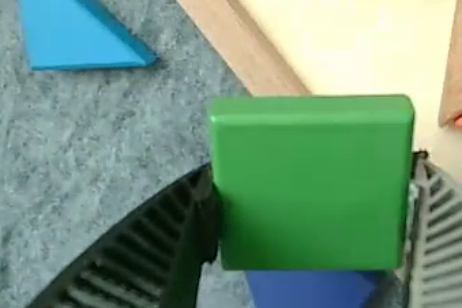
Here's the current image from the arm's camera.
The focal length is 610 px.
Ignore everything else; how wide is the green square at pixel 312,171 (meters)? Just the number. 0.037
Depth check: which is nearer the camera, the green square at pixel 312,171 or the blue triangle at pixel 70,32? green square
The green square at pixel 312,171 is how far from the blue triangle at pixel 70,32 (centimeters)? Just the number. 8.1
